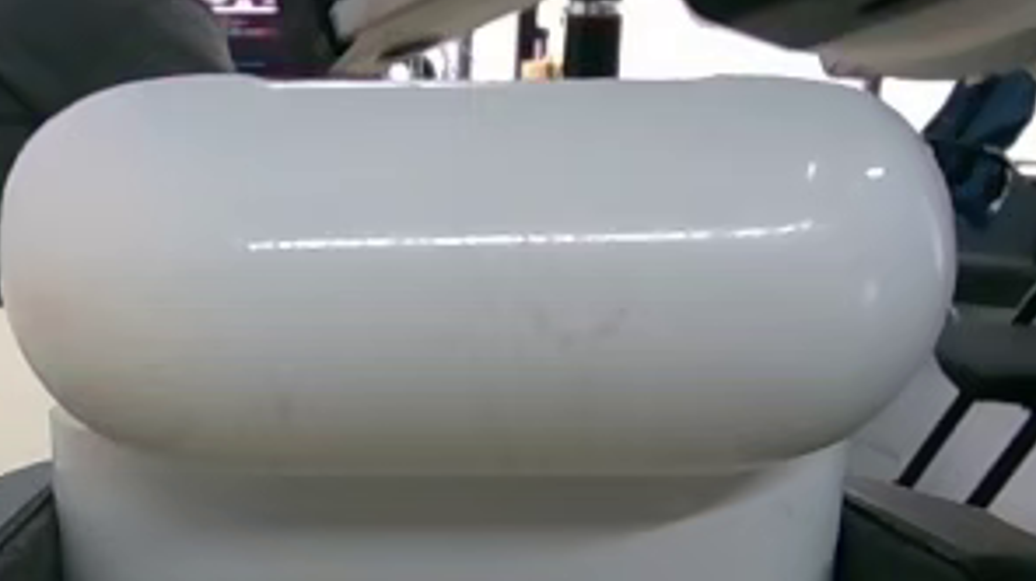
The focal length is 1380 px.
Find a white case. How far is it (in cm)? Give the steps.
Pixel: (463, 509)
Endpoints: (55, 467), (842, 462)
Size in the image = √((842 - 55)² + (467 - 462)²) = 787 px
Actual size ≈ 5.0 cm
Depth = focal length · actual size / size in the image = 1380 · 5.0 / 787 = 8.8 cm
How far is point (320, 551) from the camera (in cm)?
8.4
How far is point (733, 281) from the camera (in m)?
0.073
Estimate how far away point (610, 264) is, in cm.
7.3
